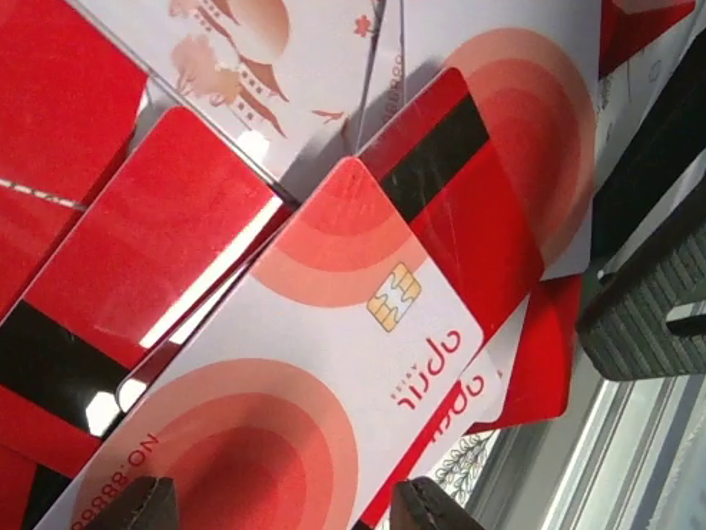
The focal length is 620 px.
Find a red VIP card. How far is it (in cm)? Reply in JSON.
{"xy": [185, 209], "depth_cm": 9.7}
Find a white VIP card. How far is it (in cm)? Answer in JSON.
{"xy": [252, 39], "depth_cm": 10.0}
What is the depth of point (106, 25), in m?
0.09
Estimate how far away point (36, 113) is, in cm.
8.2
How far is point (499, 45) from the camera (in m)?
0.13
